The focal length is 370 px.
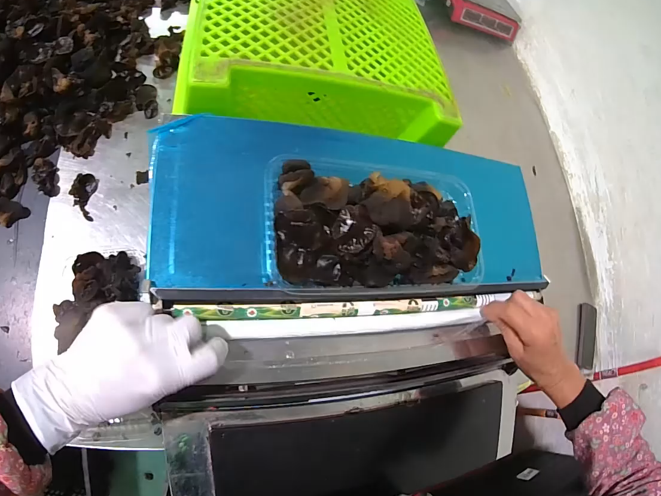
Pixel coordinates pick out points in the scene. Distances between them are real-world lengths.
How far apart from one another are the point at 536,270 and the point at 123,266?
0.54 metres

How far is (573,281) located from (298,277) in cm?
80.9

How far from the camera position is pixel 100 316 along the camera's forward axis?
8.41 inches

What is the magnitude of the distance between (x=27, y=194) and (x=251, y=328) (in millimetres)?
392

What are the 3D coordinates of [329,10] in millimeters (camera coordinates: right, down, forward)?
(5, -345, 453)

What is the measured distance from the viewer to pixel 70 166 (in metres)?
0.42

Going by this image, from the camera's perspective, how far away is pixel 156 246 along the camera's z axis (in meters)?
0.29

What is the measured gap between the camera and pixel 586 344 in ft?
2.41

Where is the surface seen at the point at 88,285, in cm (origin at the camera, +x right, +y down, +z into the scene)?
(-28.6, 4.4, 36.7)

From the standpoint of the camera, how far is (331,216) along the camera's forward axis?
324 mm

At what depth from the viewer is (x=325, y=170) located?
1.141 feet

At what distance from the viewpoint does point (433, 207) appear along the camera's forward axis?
1.167ft

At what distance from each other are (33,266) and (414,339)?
485mm

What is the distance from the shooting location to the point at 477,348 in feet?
1.41

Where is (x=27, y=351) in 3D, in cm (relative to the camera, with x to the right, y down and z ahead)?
(-38.4, 13.2, 33.7)

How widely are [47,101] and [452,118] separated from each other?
0.59m

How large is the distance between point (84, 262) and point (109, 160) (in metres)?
0.16

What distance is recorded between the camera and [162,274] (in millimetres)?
288
